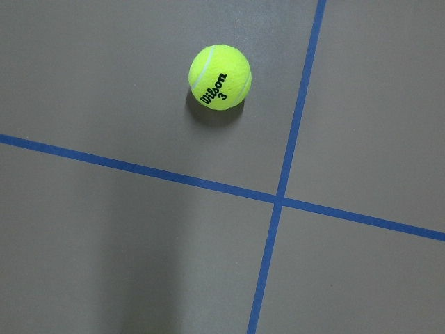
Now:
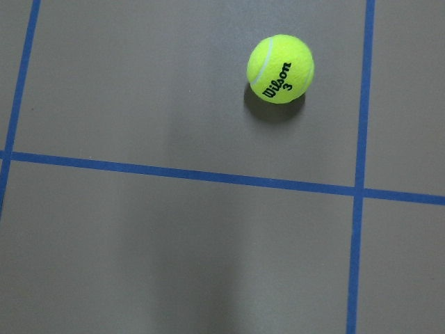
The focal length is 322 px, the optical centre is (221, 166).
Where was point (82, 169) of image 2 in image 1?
[18, 148]
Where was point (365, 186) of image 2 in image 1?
[285, 196]
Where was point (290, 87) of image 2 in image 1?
[224, 96]
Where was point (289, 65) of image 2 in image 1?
[225, 76]
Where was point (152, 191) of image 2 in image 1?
[86, 178]
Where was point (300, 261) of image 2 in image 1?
[218, 257]
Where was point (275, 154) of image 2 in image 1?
[209, 157]
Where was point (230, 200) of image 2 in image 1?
[161, 195]
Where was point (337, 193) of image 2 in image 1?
[260, 199]
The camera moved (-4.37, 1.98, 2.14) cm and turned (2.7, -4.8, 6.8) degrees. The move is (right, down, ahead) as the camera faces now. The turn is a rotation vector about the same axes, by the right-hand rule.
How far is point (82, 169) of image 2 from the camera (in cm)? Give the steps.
In image 1: (18, 148)
Lens distortion: small
Corrected for the turn = (18, 148) rotated by (-2.7, 4.8, -6.8) degrees = (54, 185)
Parallax in x = 54 − 82 = -28 px
Pixels from centre = 54 − 221 = -167 px
Depth = (focal length × move right − pixels from centre × move ahead) / parallax = (322 × (-4.37) − (-167) × 2.14) / (-28) = (-1407.14 − (-357.38)) / (-28) = -1049.76 / (-28) = 37.5 cm
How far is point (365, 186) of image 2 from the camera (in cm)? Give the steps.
In image 1: (285, 196)
Lens distortion: small
Corrected for the turn = (285, 196) rotated by (-2.7, 4.8, -6.8) degrees = (318, 203)
Parallax in x = 318 − 365 = -47 px
Pixels from centre = 318 − 221 = 97 px
Depth = (focal length × move right − pixels from centre × move ahead) / parallax = (322 × (-4.37) − 97 × 2.14) / (-47) = (-1407.14 − 207.58) / (-47) = -1614.72 / (-47) = 34.4 cm
